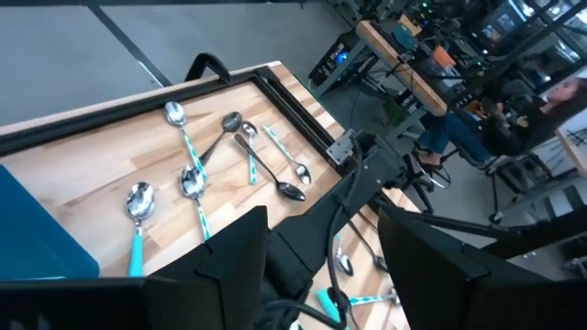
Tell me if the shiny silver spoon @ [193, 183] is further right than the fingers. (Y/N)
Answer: N.
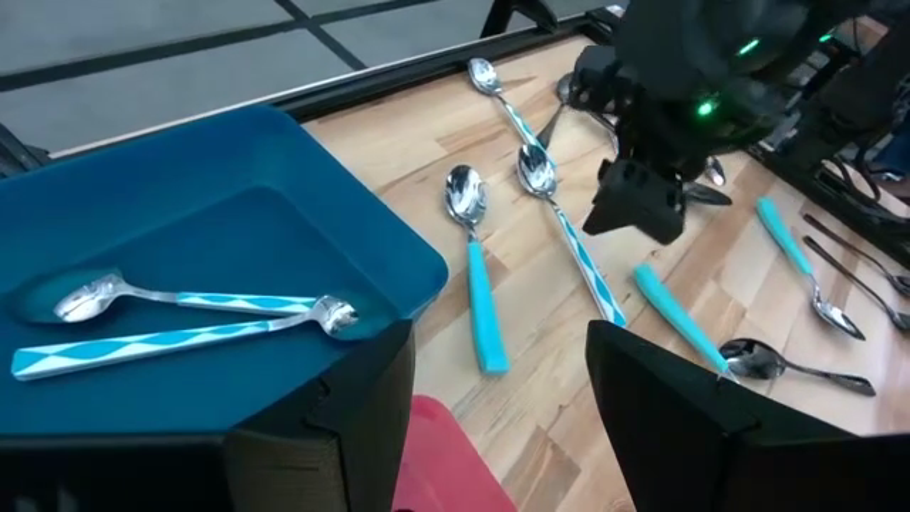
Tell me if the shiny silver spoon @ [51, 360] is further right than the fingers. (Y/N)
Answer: N.
